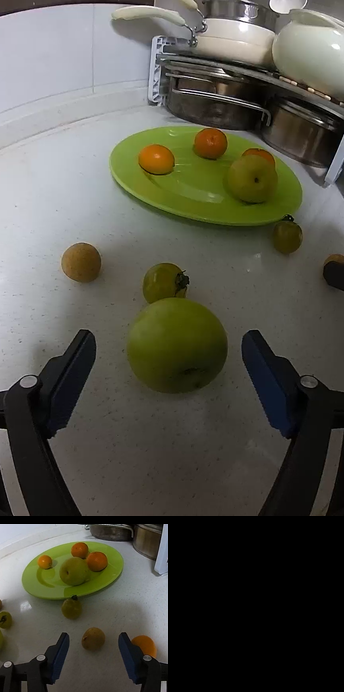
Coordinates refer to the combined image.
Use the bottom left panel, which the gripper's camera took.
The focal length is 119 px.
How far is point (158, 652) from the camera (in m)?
0.128
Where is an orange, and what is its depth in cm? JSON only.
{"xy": [144, 645], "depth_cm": 11.0}
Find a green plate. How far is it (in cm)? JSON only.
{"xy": [46, 585], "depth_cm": 20.6}
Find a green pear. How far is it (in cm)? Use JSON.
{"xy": [74, 571], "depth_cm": 17.7}
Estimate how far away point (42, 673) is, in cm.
6.2
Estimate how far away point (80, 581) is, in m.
0.186
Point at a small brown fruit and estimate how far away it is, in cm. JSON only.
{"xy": [93, 638], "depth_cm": 12.6}
